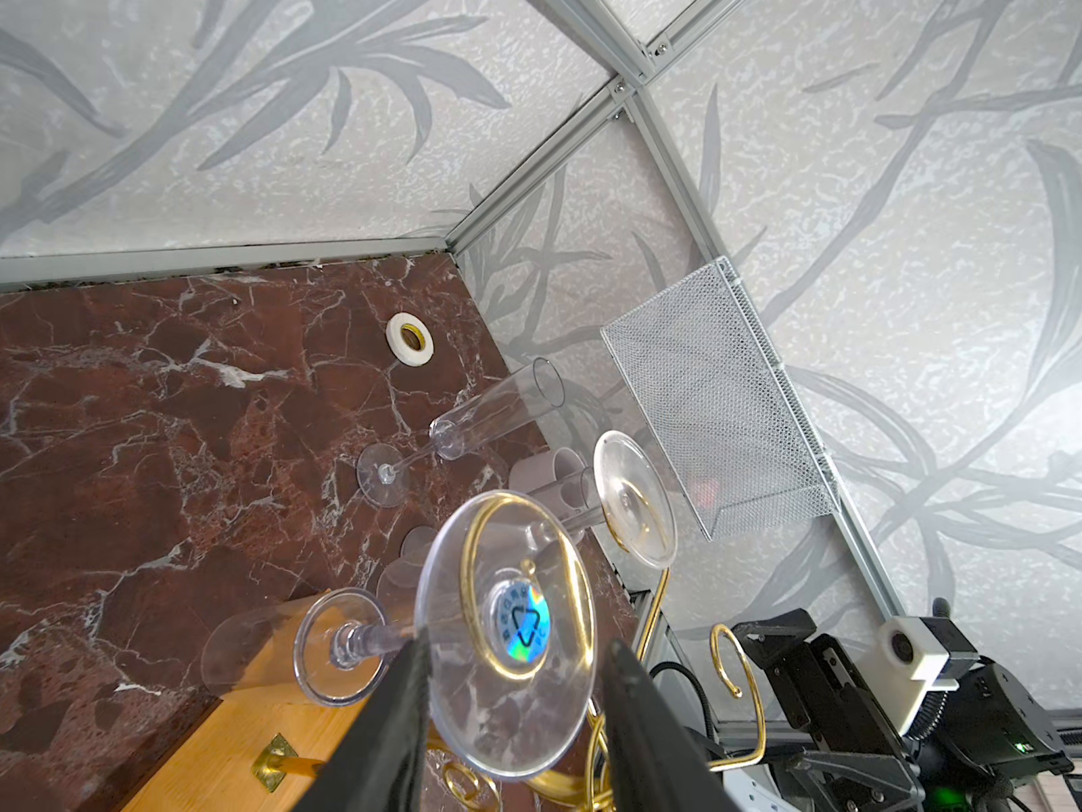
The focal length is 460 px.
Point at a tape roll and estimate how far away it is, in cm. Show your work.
Position in the image: (408, 333)
Endpoints: (395, 315), (423, 363)
Apparent size = √((423 - 395)² + (363 - 315)²) = 56 px
True size ≈ 7.2 cm
Depth = focal length · true size / apparent size = 460 · 7.2 / 56 = 59.1 cm
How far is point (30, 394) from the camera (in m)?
0.329
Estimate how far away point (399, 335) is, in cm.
61.5
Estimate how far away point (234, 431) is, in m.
0.425
